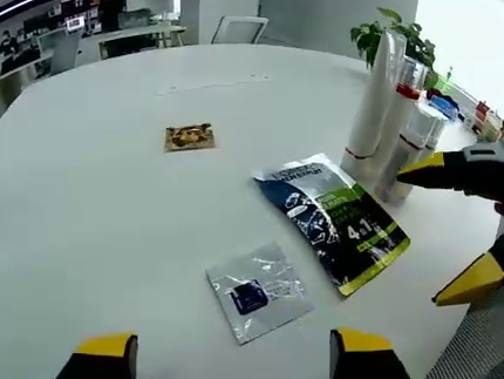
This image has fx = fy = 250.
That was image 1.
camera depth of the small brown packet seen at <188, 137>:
0.319 m.
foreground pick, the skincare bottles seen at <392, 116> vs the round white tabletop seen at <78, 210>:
The round white tabletop.
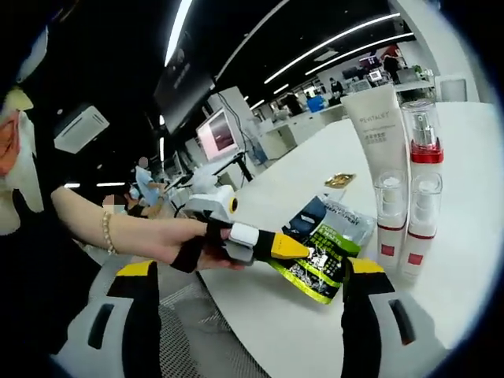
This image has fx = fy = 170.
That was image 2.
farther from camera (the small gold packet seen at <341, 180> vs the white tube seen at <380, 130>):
The small gold packet.
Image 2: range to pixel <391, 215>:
0.096 m.
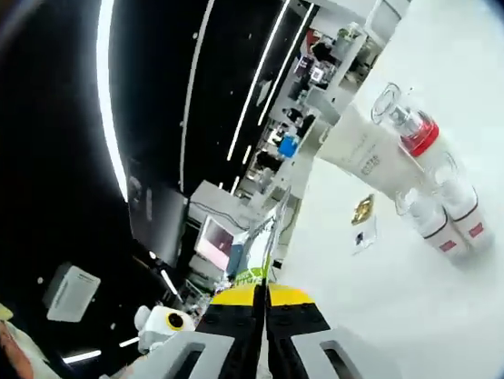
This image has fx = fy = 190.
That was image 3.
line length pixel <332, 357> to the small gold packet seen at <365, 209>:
0.381 m.
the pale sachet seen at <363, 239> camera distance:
0.314 m.
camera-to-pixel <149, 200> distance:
0.767 m.
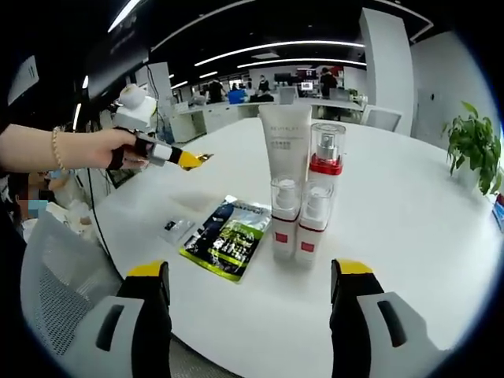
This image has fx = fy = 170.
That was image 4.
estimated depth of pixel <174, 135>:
3.418 m.
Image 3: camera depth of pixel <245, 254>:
0.157 m.
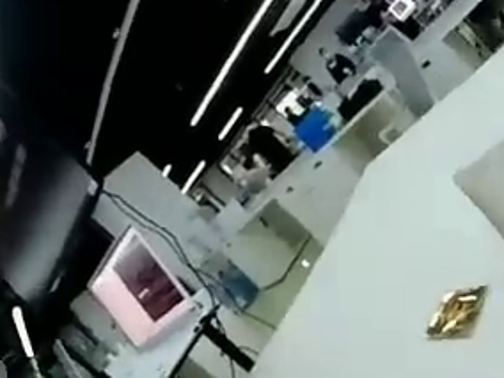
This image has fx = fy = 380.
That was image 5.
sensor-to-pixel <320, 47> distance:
5.350 m.
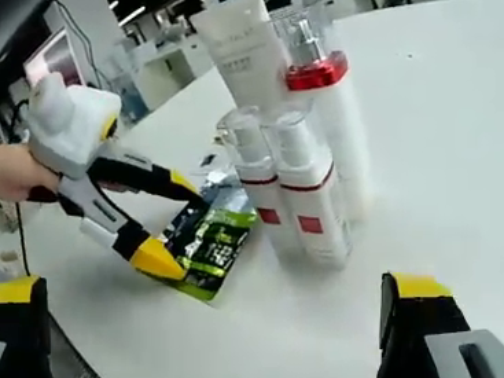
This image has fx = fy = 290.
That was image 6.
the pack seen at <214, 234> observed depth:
0.281 m.
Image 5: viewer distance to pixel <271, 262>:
3.870 m.
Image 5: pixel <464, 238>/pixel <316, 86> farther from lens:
Pixel <316, 86>.
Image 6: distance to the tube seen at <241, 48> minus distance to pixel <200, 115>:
-0.418 m.
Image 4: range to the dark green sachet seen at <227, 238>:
0.258 m.
